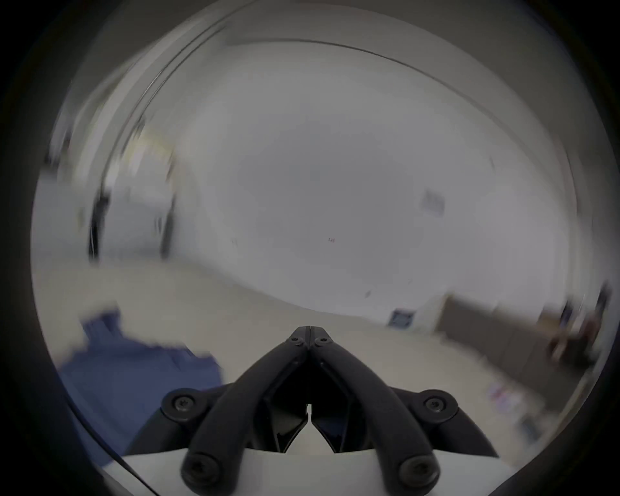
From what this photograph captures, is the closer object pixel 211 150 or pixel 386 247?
pixel 386 247

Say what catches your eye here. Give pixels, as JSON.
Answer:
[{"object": "blue shirt", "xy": [135, 368]}]

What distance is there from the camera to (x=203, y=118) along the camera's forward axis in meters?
1.27

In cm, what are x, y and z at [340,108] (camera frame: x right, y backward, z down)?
(24.1, -118.1, -113.4)

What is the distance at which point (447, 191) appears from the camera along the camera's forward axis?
3.674 ft

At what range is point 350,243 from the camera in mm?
1179

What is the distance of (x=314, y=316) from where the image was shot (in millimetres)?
968

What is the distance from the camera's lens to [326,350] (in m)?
0.08

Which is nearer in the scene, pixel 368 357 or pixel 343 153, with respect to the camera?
pixel 368 357

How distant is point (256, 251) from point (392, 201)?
3.281 feet

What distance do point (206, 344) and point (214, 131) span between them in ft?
5.39

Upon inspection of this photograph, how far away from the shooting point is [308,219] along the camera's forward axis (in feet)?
3.94

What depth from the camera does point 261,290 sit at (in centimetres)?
122.0

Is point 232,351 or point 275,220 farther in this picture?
point 275,220

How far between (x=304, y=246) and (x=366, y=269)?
438mm

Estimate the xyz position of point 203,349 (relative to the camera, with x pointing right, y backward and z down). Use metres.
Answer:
(-0.326, -0.444, 0.309)

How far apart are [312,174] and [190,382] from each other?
1.26 meters

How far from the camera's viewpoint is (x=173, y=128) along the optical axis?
1298 millimetres
